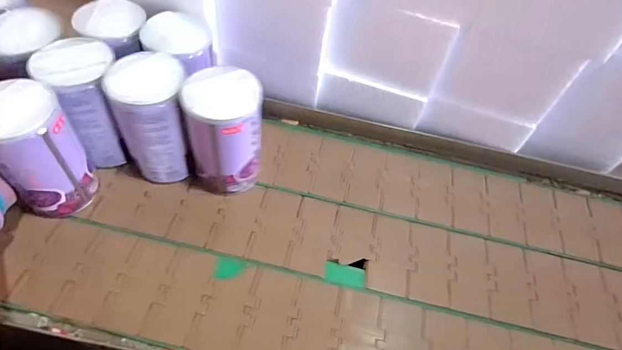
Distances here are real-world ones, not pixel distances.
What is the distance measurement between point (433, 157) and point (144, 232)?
320 millimetres

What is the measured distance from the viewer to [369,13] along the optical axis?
1.222ft

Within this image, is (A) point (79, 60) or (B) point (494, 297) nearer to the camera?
(A) point (79, 60)

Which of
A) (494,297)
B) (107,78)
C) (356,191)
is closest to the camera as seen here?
(107,78)

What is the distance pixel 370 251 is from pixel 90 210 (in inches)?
10.63

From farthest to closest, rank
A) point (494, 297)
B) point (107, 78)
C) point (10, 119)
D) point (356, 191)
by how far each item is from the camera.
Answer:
1. point (356, 191)
2. point (494, 297)
3. point (107, 78)
4. point (10, 119)

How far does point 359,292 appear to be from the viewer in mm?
359

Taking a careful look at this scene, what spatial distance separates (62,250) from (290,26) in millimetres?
292

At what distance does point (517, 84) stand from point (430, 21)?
10.7 centimetres

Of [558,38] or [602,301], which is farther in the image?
[602,301]

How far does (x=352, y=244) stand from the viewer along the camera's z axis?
39.1cm

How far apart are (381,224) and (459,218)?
8.5 cm

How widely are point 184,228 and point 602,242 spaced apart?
0.423 metres

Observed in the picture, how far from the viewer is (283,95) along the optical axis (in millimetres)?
474

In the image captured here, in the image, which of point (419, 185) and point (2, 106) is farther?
point (419, 185)

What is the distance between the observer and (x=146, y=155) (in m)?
0.368

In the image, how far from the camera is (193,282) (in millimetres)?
350

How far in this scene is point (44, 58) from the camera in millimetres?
329

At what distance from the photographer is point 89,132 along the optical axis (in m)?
0.366

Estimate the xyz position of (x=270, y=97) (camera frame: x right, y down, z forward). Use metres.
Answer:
(-0.049, -0.093, 0.479)

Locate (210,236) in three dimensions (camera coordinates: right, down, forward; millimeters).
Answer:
(-95, 58, 379)

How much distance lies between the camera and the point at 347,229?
0.400 metres

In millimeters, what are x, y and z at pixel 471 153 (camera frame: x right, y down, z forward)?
(191, -26, 477)
